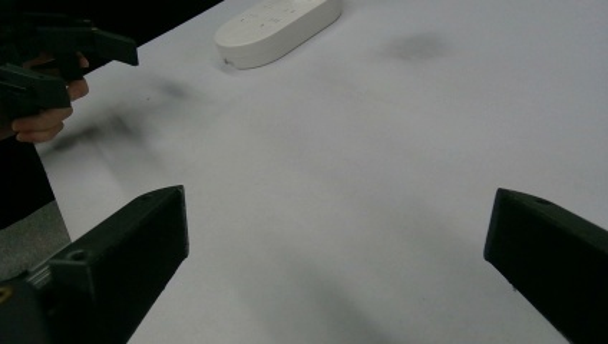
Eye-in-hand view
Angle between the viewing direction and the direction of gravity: 44°
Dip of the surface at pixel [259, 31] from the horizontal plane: 1°
